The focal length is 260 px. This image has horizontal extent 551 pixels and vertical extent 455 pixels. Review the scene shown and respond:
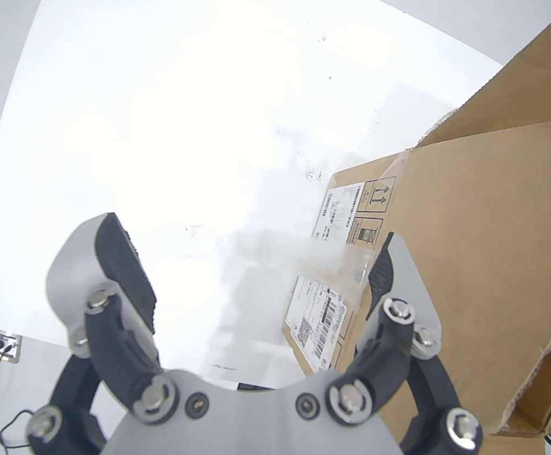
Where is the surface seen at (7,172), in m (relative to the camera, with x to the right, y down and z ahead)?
(-0.335, -0.069, 0.281)

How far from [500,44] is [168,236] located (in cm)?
167.4

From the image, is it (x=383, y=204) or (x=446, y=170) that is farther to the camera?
(x=383, y=204)

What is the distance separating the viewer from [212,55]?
32.4 centimetres

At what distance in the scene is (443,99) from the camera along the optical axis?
1.312 ft

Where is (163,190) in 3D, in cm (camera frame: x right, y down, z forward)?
(-14.6, -4.8, 32.6)

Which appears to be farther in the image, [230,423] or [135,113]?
[135,113]

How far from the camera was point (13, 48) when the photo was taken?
731mm

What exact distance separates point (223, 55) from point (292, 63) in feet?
0.31

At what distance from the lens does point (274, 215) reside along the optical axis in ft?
1.19

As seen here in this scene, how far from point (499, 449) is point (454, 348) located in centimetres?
24.2

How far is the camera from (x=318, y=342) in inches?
10.44

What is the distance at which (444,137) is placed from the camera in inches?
8.07

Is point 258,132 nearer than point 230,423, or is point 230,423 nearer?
point 230,423

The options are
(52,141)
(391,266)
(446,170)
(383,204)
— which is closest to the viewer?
(391,266)

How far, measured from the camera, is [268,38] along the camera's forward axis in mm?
337

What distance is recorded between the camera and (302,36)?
34.7cm

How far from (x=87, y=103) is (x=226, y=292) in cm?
30.4

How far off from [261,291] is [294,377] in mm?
144

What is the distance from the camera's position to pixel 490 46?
1139mm

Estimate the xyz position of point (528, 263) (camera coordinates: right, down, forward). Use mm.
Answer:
(112, 16, 116)

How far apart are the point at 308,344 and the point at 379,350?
22.6 centimetres

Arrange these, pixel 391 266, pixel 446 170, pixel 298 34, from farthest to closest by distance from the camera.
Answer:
1. pixel 298 34
2. pixel 446 170
3. pixel 391 266
